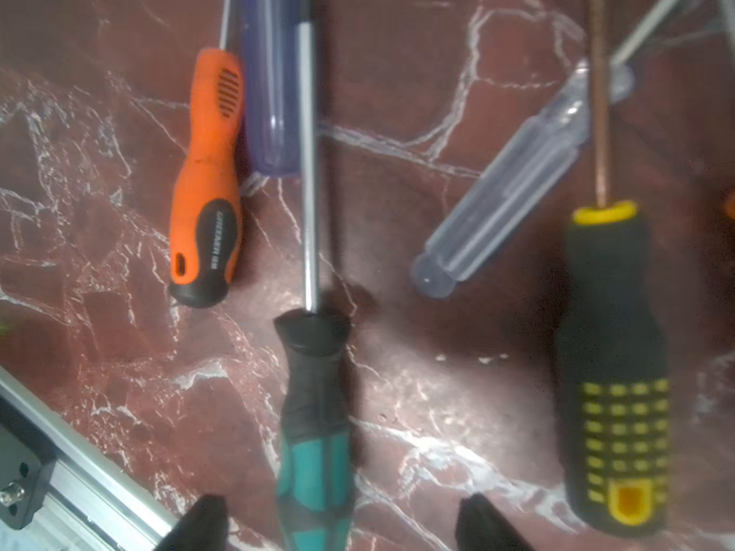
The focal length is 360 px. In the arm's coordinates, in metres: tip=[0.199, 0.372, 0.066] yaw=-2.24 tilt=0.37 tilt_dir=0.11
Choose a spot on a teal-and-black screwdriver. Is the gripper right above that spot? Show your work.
Teal-and-black screwdriver: pixel (314, 479)
Where the gripper would land: (377, 413)
Gap right in the image ≈ -0.016 m
Gap up in the image ≈ -0.010 m
Image right, in the arm's axes = (cos(yaw), sin(yaw)) = (cos(-2.24), sin(-2.24)) = (-0.620, -0.784)
Image up, in the arm's axes = (-sin(yaw), cos(yaw)) = (0.784, -0.620)
Move = gap right * image right + gap up * image up = -0.016 * (-0.620, -0.784) + (-0.010) * (0.784, -0.620) = (0.002, 0.019) m
Goal = tip + move = (0.199, 0.372) + (0.002, 0.019) = (0.201, 0.391) m
Distance to move = sqrt(0.002^2 + 0.019^2) = 0.019 m
Lined up (within 0.02 m)? 0.019 < 0.02, so yes
